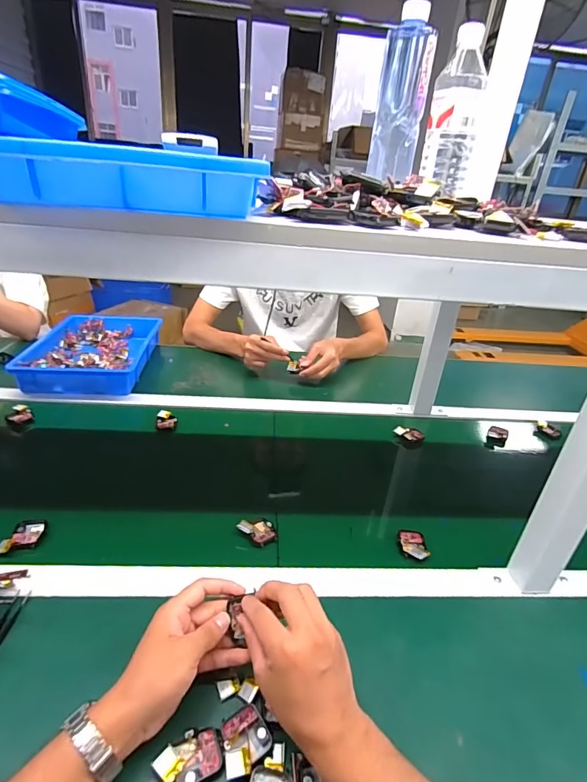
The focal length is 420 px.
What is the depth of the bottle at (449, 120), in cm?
58.4
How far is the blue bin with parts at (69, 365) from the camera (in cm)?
102.1
